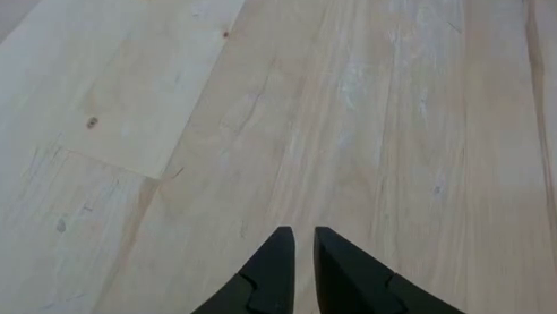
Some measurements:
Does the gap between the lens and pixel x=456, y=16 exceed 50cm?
No.
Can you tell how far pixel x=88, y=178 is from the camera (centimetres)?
14.0cm.
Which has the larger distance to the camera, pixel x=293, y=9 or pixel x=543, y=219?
Pixel x=293, y=9.
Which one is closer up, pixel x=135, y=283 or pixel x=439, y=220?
Pixel x=135, y=283.
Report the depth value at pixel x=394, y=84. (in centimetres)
20.6cm.
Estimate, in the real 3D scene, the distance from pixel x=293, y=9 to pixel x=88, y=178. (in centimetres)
14.7cm.
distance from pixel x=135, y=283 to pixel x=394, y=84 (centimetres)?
16.3cm.
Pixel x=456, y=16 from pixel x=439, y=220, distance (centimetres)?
15.4cm.
